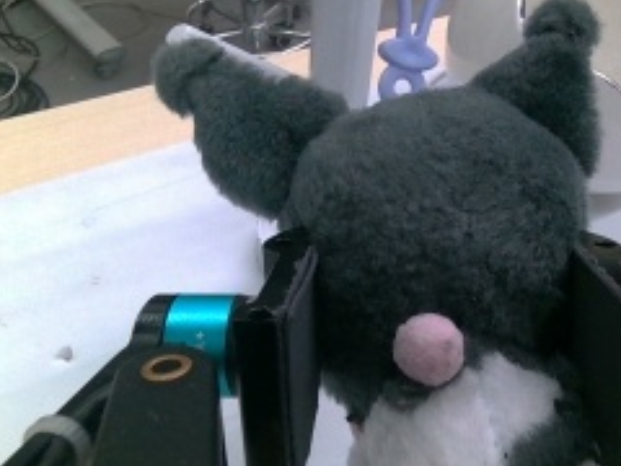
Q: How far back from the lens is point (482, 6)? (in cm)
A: 22 cm
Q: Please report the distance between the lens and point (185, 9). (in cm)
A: 164 cm
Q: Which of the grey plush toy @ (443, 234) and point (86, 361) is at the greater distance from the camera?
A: point (86, 361)
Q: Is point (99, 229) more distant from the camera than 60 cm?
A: no
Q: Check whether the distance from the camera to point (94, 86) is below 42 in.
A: no
